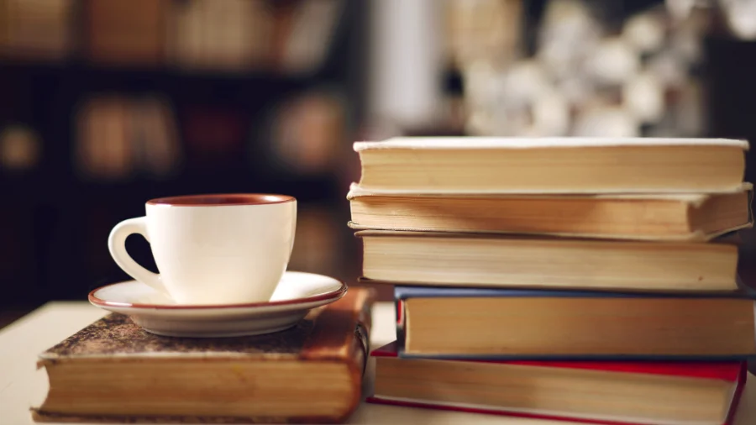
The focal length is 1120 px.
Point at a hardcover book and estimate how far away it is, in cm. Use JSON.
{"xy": [559, 213], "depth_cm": 60.5}
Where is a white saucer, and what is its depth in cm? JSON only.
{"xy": [220, 314], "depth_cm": 60.6}
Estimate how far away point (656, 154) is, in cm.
59.1
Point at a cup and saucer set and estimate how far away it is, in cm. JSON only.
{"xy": [215, 267], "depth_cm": 63.9}
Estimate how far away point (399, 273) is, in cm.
62.5
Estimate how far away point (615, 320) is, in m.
0.603
